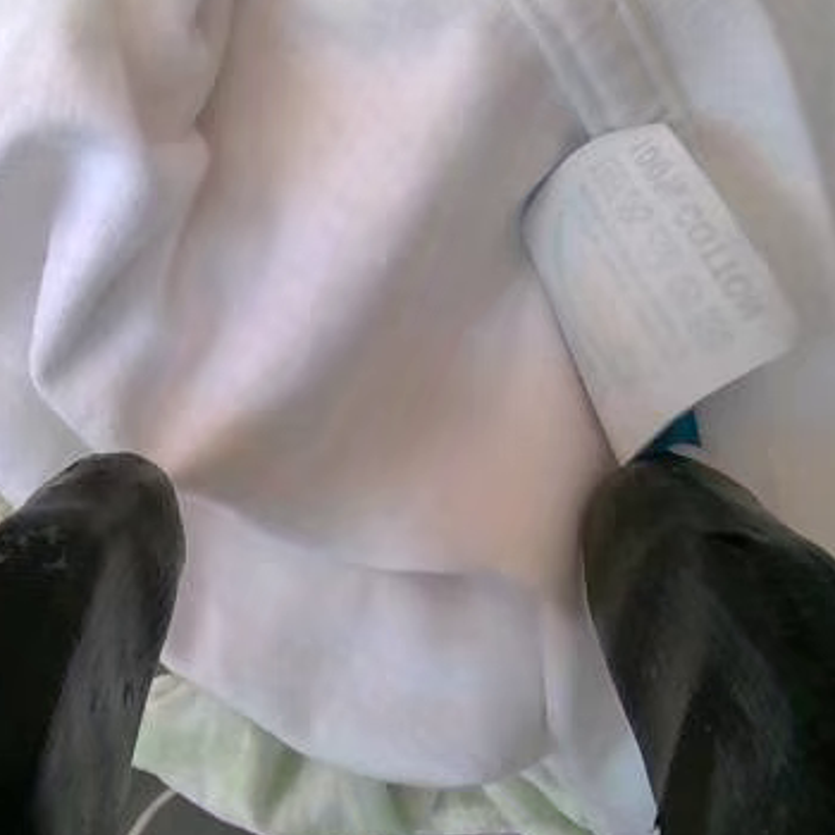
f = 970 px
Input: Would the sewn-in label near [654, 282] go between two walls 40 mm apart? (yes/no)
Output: Yes.
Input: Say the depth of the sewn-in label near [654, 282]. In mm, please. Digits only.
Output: 93
